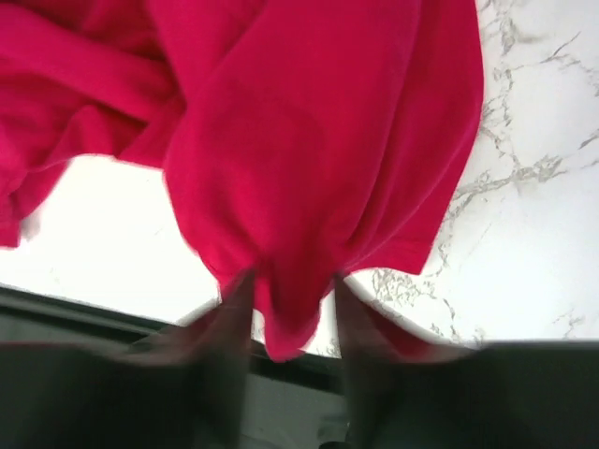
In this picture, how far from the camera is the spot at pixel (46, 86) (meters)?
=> About 0.190 meters from the camera.
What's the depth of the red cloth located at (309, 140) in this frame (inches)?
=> About 5.9 inches.
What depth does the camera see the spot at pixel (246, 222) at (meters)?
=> The spot at pixel (246, 222) sits about 0.148 meters away.
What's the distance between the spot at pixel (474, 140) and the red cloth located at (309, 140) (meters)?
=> Best guess: 0.090 meters.
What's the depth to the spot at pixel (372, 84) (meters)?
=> I'd estimate 0.145 meters.
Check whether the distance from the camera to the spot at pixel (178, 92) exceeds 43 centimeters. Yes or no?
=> no
